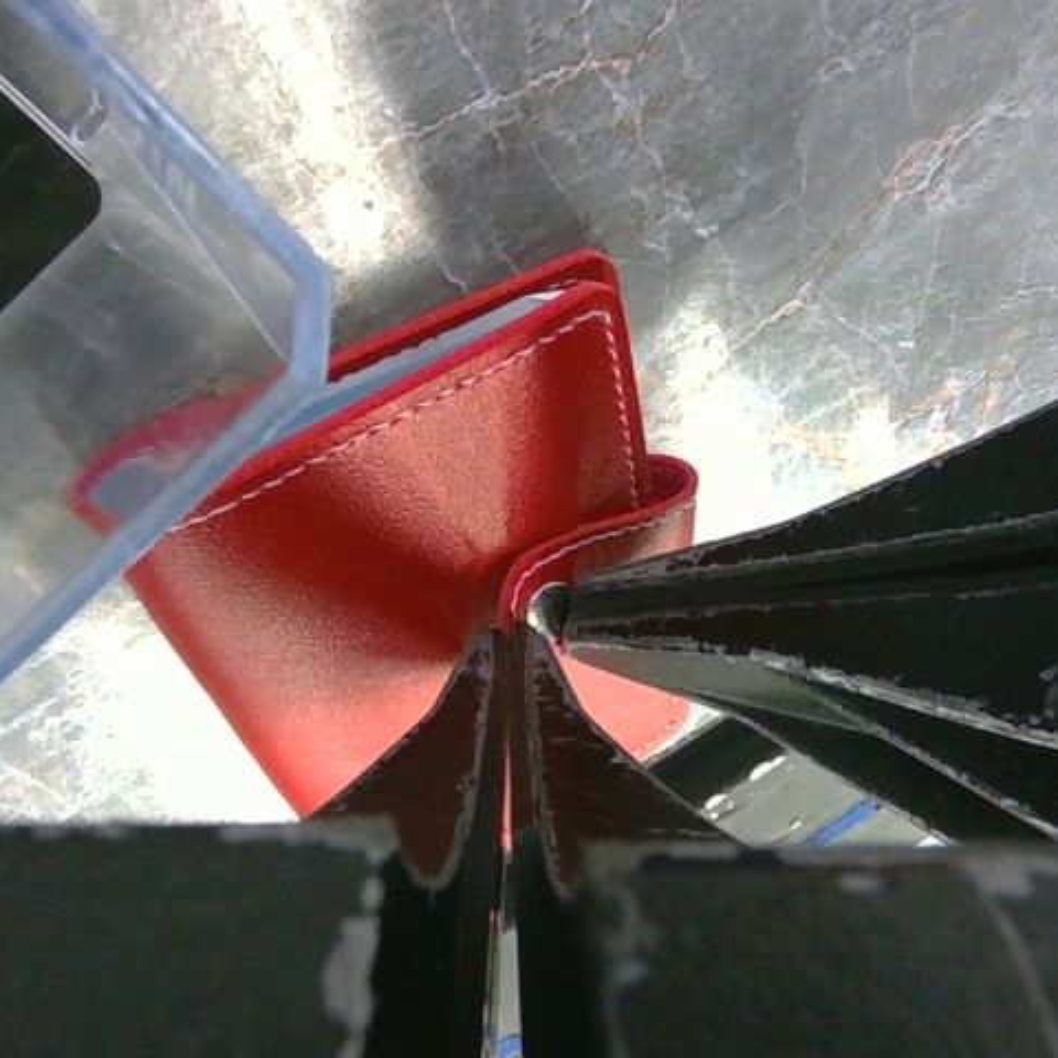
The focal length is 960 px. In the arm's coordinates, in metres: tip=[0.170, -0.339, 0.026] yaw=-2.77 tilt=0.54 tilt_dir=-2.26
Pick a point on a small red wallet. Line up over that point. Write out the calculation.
Small red wallet: at (477, 486)
Spot straight below the gripper: (456, 580)
Error right in the image ~ -0.003 m
Error up in the image ~ 0.029 m
Image right, in the arm's axes = (cos(yaw), sin(yaw)) = (cos(-2.77), sin(-2.77)) = (-0.932, -0.363)
Image up, in the arm's axes = (-sin(yaw), cos(yaw)) = (0.363, -0.932)
Move = error right * image right + error up * image up = -0.003 * (-0.932, -0.363) + 0.029 * (0.363, -0.932) = (0.013, -0.026) m
New position = tip + move = (0.170, -0.339) + (0.013, -0.026) = (0.183, -0.365) m
Length of the move = sqrt(0.013**2 + (-0.026)**2) = 0.029 m
Already lined up (within 0.02 m)? 0.029 >= 0.02, so no
